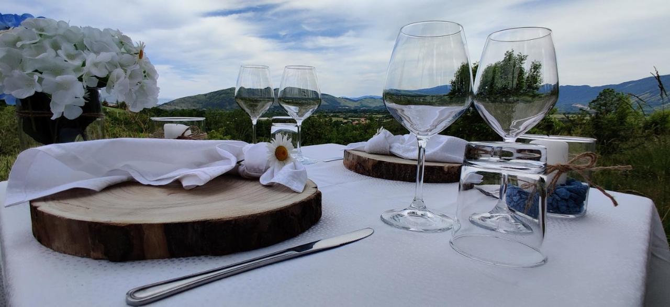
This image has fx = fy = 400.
The camera's distance to the wine glass at x=427, y=102 comes out to 0.447 m.
At its longest, the wooden tree slice placemat at x=172, y=219 measures roughly 0.277 m.
The true width of the wine glass at x=427, y=102 is 0.094 m.
The range from the camera to the twine bow on jar at x=580, y=169 is 0.477 m.
The width across the second clear glass at x=299, y=99 works out to 0.093 m.
The depth at the white cloth napkin at x=141, y=165 is 0.532 m.
From the viewpoint of this photo, the second clear glass at x=299, y=99 is 0.865 m away.
In the real world, the longest dimension of the second clear glass at x=299, y=99 is about 0.214 m.
